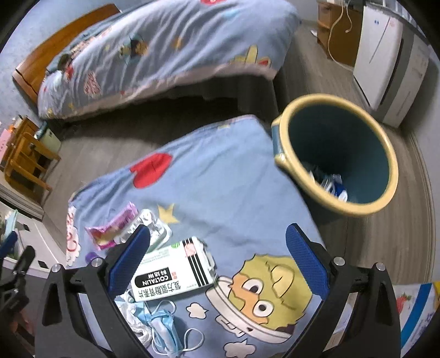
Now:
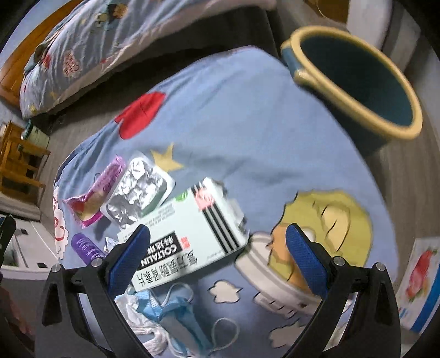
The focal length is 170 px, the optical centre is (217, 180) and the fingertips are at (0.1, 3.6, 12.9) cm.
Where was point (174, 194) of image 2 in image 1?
[171, 242]
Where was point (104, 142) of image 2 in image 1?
[120, 185]
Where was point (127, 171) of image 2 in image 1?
[138, 217]
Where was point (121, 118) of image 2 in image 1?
[135, 169]
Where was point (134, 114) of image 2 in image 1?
[146, 169]
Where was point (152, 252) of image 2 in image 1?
[151, 277]
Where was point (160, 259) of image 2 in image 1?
[156, 283]
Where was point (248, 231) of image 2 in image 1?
[216, 275]
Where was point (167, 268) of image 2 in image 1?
[160, 289]
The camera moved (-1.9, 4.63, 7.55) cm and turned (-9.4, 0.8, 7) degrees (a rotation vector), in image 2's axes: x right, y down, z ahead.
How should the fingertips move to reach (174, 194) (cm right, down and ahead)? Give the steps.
In image 1: (171, 242)
Lens distortion: too large to triangulate
Depth ≈ 18.2 cm
Right of the camera = (x − centre x) × depth ÷ focal length = (174 − 217) × 18.2 ÷ 170 = -4.6 cm
Down from the camera = (y − centre y) × depth ÷ focal length = (194 − 180) × 18.2 ÷ 170 = 1.5 cm
Offset = (right, down, depth) − fingertips = (-4.6, 1.5, 18.2) − (0.1, 3.6, 12.9) = (-4.7, -2.1, 5.3) cm
Between the fingers? no
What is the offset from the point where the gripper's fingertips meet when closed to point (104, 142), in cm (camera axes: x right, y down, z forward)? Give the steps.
In image 1: (120, 185)
Lens distortion: too large to triangulate
Depth ≈ 22.2 cm
Right of the camera ≈ -18.2 cm
Down from the camera ≈ -6.1 cm
Offset = (right, down, depth) − fingertips = (-18.2, -6.1, 22.2) − (0.1, 3.6, 12.9) = (-18.3, -9.7, 9.3) cm
Between the fingers? no
